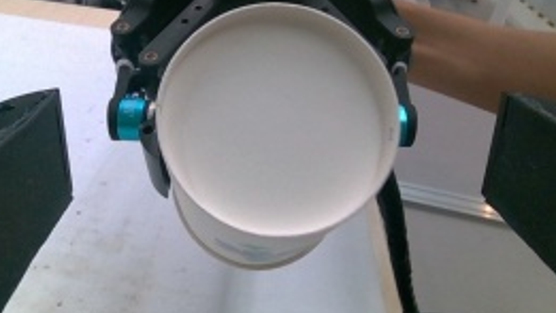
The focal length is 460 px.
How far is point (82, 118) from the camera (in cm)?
40.9
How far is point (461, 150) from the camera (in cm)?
139.8
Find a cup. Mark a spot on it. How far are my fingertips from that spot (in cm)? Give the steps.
Where the fingertips would meet: pixel (274, 135), depth ≈ 11.4 cm
Cup: pixel (320, 101), depth ≈ 12.0 cm
Ahead = object depth - fingertip depth = 12.0 - 11.4 = 0.6 cm
Right of the fingertips ≈ 1.3 cm
Down from the fingertips ≈ -0.8 cm
Total distance = sqrt(ahead^2 + right^2 + down^2) = sqrt(0.6^2 + 1.3^2 + (-0.8)^2) = 1.6 cm
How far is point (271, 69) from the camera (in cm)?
11.5
